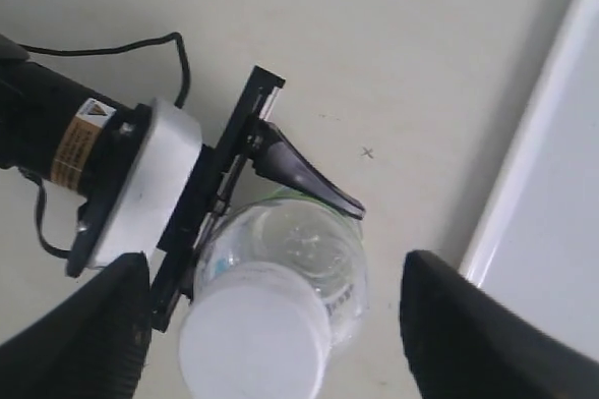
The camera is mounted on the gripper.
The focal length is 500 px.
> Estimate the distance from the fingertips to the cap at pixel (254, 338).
0.016 m
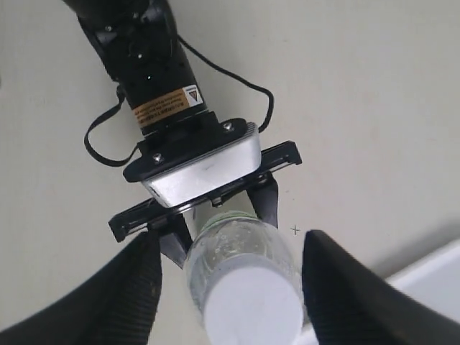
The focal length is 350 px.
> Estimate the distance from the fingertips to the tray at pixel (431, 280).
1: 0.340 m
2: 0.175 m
1
